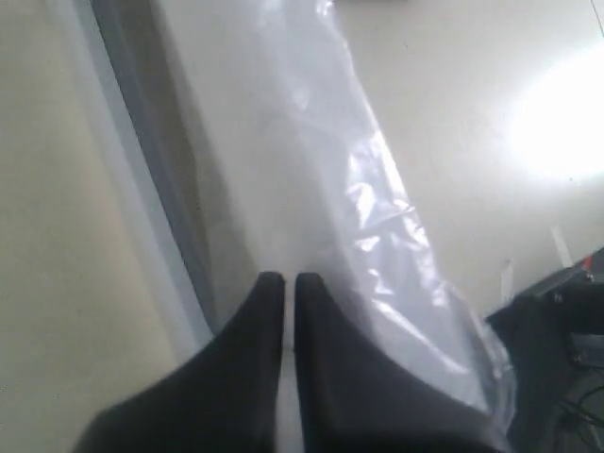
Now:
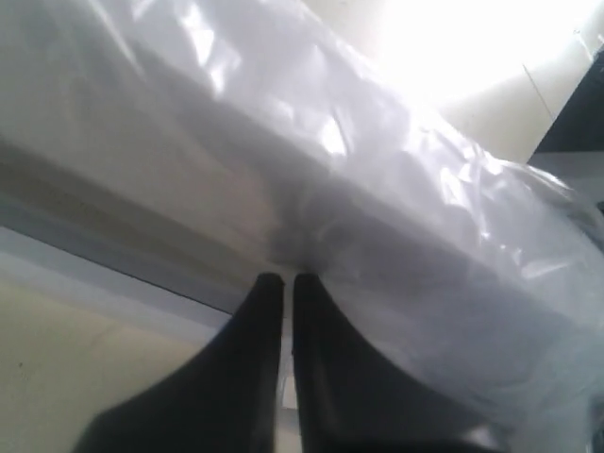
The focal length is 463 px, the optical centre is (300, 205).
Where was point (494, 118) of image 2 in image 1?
[602, 182]
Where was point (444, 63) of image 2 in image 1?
[566, 120]
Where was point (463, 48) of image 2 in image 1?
[589, 113]
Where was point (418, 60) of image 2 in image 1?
[542, 109]
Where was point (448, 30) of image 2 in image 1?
[578, 94]
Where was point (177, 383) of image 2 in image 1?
on the gripper
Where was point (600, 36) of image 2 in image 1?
out of view
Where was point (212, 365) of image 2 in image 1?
on the gripper
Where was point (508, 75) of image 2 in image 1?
out of view
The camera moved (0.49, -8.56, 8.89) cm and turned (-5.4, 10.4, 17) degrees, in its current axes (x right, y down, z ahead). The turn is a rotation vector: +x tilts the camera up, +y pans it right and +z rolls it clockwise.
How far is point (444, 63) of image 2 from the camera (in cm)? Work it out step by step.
Same point in image 1: (566, 120)
Lens distortion: small
Without the rotation = (566, 120) rotated by (5.4, -10.4, -17) degrees = (431, 24)
Disparity in y = 24 - 63 = -39 px
Pixels from centre = 24 - 205 = -181 px
Depth = (focal length · move down - pixels from centre · move ahead) / disparity = (463 · (-8.56) - (-181) · 8.89) / (-39) = (-3963.28 - (-1609.09)) / (-39) = -2354.19 / (-39) = 60.4 cm
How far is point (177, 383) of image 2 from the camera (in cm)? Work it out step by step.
Same point in image 1: it moves with the camera, so can't triangulate
Depth ≈ 6.8 cm
